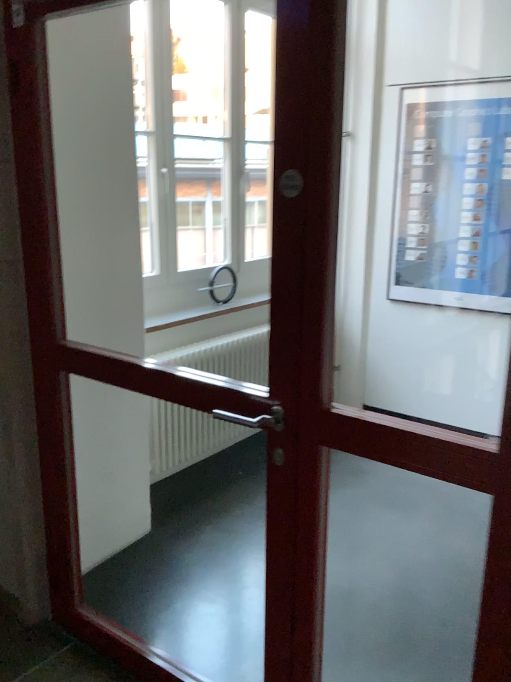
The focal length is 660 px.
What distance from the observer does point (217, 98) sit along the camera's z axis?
387 cm

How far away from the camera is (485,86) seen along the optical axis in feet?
12.2

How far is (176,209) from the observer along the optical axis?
12.1ft

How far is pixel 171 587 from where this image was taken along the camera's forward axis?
2.67m

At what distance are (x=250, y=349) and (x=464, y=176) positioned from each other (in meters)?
1.61

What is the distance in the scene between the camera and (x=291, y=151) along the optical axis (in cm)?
146

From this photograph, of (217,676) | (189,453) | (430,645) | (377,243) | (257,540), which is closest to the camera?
(217,676)

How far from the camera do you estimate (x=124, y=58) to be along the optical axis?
251 centimetres

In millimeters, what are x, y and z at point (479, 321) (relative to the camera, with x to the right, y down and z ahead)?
(1360, -120, 4001)

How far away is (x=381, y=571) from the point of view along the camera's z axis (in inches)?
109

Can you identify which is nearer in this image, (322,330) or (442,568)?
(322,330)

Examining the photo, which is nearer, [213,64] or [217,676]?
[217,676]

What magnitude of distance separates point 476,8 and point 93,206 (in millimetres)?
2559

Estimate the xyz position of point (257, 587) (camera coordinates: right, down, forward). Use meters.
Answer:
(0.01, 1.00, 2.66)

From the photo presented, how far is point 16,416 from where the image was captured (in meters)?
2.30

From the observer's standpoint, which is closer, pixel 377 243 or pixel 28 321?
pixel 28 321

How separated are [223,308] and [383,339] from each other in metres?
1.15

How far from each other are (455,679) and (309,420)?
1254 mm

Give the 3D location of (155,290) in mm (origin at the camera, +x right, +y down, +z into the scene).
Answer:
(-538, -272, 3543)

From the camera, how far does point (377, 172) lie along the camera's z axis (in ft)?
13.8

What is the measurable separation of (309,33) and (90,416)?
1.78m

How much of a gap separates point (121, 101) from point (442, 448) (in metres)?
1.87

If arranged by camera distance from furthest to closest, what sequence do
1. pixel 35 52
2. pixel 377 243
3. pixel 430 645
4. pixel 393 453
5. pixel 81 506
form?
pixel 377 243 > pixel 81 506 > pixel 430 645 > pixel 35 52 > pixel 393 453
